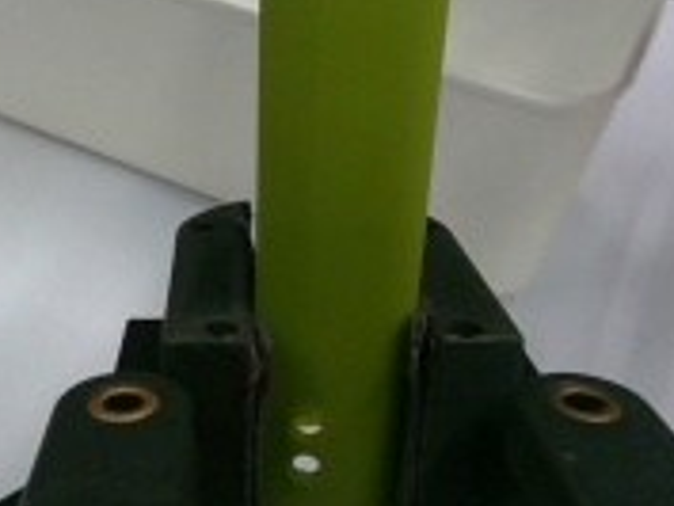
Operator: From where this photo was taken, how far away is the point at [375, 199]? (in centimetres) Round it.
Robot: around 8 cm
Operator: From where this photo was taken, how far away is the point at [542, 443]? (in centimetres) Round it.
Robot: around 7 cm
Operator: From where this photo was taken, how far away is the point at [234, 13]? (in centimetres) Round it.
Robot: around 25 cm
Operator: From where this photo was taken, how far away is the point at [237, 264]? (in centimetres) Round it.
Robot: around 10 cm
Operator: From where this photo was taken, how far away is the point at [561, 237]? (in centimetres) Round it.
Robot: around 33 cm
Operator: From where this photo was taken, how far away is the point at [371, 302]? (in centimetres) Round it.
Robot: around 8 cm
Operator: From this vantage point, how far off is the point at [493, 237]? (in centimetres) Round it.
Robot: around 27 cm
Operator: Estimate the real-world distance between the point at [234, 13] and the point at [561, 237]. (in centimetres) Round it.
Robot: around 15 cm
